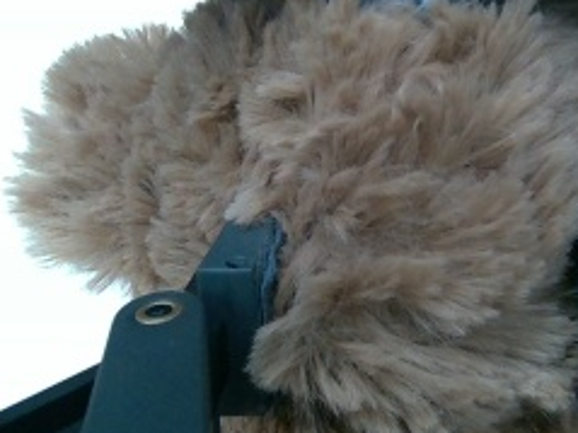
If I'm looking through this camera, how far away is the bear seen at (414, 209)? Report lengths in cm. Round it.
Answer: Roughly 8 cm.
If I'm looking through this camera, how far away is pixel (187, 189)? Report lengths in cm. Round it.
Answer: Roughly 9 cm.
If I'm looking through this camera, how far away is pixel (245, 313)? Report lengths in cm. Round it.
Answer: Roughly 8 cm.
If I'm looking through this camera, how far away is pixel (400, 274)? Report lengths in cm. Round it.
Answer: Roughly 7 cm.
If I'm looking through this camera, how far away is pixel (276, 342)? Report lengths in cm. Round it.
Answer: Roughly 7 cm.
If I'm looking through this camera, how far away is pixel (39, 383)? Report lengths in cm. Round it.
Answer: Roughly 17 cm.
